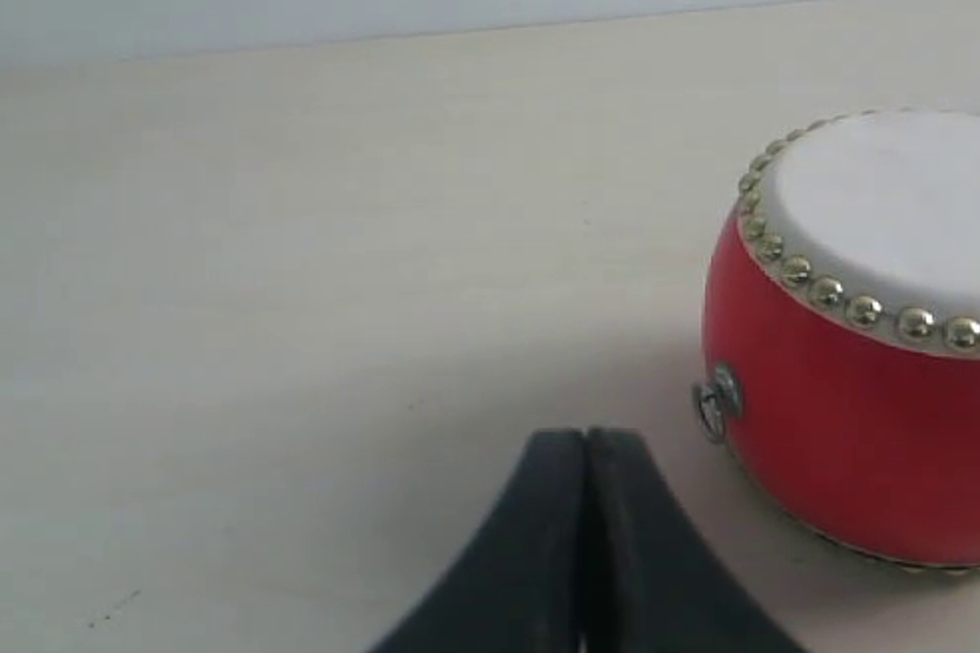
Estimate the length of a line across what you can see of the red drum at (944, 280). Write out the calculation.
Actual size: about 14.6 cm
Opposite edges: (901, 561), (970, 117)
Size in the image = sqrt((970 - 901)^2 + (561 - 117)^2) = 449 px
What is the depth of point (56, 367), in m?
0.412
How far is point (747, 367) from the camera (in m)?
0.299
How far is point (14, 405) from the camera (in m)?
0.395
